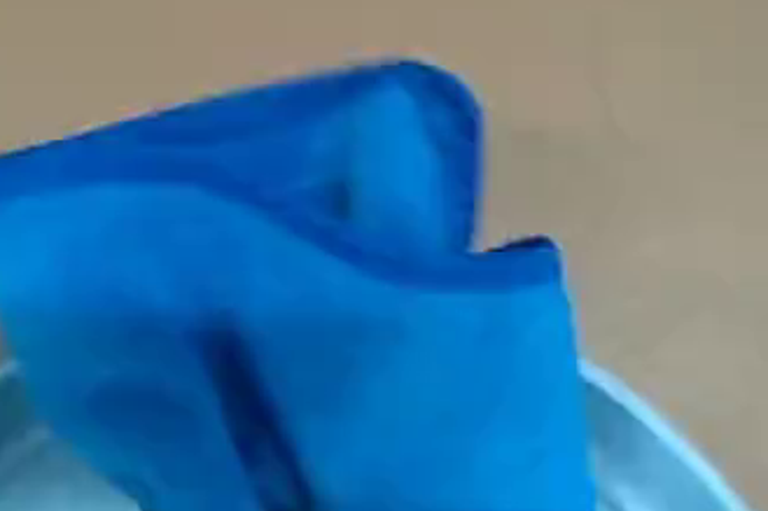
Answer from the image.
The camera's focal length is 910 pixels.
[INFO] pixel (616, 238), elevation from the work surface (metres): 0.000
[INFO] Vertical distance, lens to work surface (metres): 0.190
